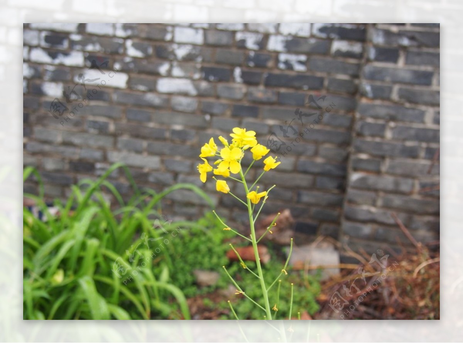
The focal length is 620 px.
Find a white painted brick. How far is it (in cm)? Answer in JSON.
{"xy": [100, 78], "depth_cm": 240.7}
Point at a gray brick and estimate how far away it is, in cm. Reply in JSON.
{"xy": [397, 75], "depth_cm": 229.8}
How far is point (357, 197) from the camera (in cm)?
242.8
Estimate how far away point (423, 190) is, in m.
2.369
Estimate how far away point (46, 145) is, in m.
2.450
